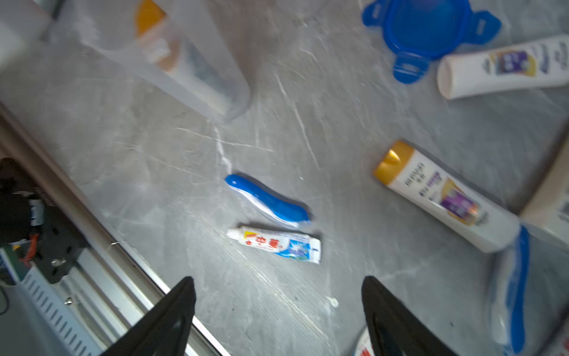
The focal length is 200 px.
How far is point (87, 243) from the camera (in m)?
0.277
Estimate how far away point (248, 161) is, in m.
0.245
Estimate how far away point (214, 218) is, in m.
0.246
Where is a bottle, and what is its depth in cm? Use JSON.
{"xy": [479, 69], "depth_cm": 18.5}
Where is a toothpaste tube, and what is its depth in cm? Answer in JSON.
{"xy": [291, 245], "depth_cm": 21.7}
